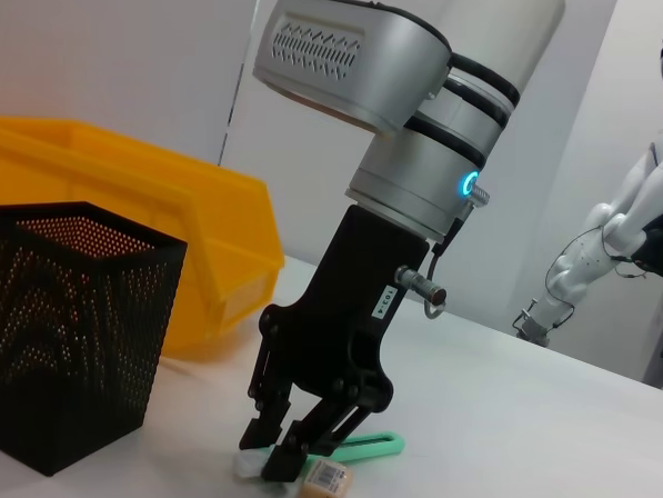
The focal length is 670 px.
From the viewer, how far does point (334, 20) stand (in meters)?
0.278

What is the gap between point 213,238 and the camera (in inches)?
22.72

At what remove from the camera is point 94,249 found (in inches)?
14.89

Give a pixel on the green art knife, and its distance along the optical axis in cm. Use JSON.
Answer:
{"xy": [373, 445], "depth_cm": 42.1}

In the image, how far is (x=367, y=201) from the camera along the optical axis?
1.071 ft

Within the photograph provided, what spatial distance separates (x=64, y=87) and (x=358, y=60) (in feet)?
1.290

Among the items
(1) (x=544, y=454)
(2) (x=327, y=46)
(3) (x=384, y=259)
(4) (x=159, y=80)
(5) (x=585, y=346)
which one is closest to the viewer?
(2) (x=327, y=46)

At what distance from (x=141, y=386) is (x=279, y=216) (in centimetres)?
53.1

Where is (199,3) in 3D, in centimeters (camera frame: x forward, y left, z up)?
(72.6, 14.0, 26.1)

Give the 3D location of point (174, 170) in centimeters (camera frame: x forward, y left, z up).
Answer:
(57.5, 13.3, 6.6)

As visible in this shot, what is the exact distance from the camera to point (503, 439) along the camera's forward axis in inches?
19.69

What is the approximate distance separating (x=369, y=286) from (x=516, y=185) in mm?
528

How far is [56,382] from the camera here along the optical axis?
31.0 cm

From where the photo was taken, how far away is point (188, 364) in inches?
18.78

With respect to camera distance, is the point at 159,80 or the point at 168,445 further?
the point at 159,80

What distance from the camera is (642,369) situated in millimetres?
2058

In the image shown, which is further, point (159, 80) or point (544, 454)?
point (159, 80)

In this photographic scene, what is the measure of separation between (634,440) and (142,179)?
0.450m
